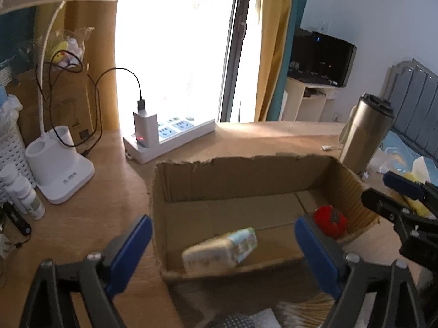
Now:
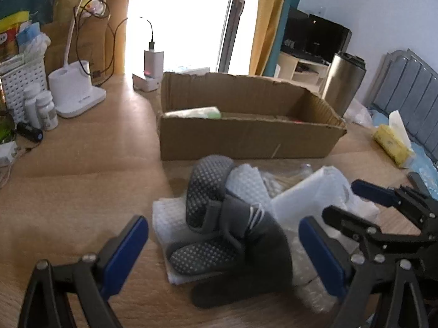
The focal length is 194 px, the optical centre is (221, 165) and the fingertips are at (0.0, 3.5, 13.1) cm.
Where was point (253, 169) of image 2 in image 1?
[274, 327]
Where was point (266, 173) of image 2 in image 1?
[288, 306]
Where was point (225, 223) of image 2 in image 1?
out of view
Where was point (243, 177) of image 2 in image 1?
out of view
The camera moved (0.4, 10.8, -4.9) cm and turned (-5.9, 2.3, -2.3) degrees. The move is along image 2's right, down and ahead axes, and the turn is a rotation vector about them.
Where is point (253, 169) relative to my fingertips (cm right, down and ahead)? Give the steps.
Match in image 1: (274, 327)
Lens distortion: too large to triangulate
Depth by eye: about 16.6 cm
Right of the camera = (x - centre x) * depth / focal length = (253 - 221) * 16.6 / 194 = 2.7 cm
Down from the camera = (y - centre y) * depth / focal length = (169 - 165) * 16.6 / 194 = 0.3 cm
Offset = (right, down, depth) - fingertips = (2.7, 0.3, 16.6) - (0.0, 3.5, 13.1) = (2.7, -3.2, 3.5) cm
Between the fingers? no
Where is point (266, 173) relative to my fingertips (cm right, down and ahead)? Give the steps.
Match in image 1: (288, 306)
Lens distortion: too large to triangulate
Depth by eye: about 19.8 cm
Right of the camera = (x - centre x) * depth / focal length = (266 - 221) * 19.8 / 194 = 4.6 cm
Down from the camera = (y - centre y) * depth / focal length = (173 - 165) * 19.8 / 194 = 0.8 cm
Offset = (right, down, depth) - fingertips = (4.6, 0.8, 19.8) - (0.0, 3.5, 13.1) = (4.6, -2.7, 6.7) cm
Between the fingers? no
